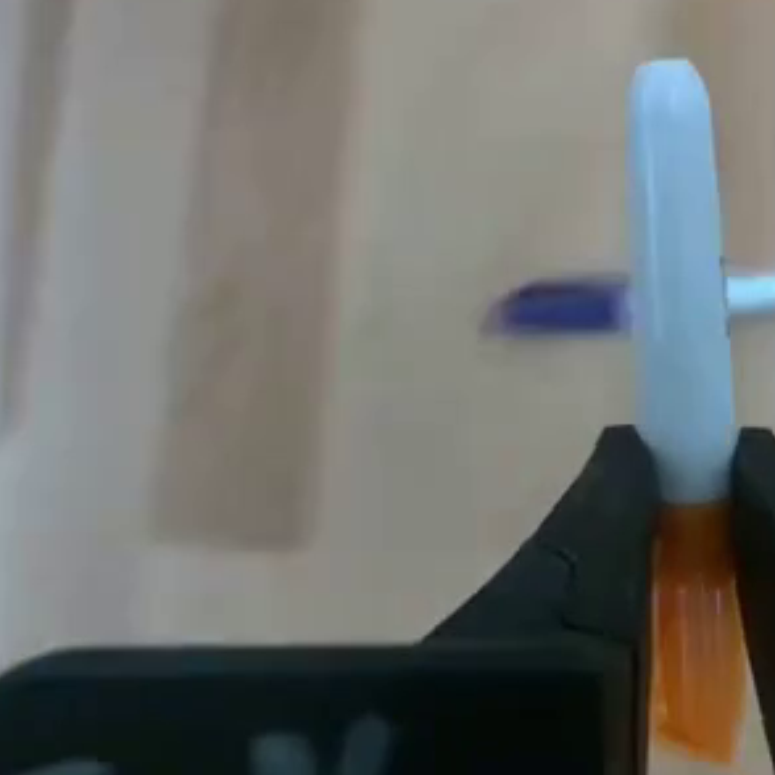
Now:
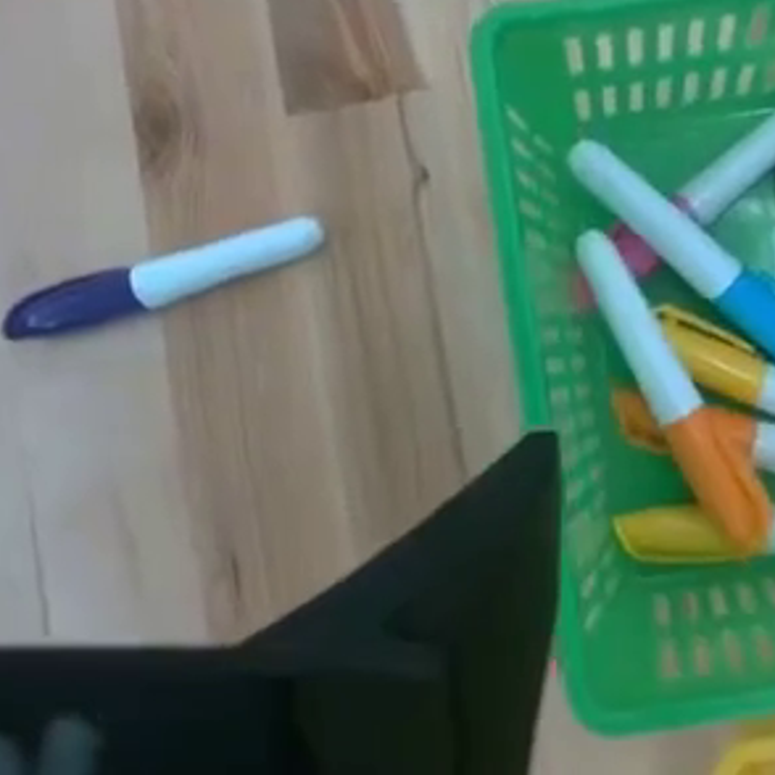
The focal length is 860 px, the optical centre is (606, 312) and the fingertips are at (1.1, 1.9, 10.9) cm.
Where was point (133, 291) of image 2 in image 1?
[616, 313]
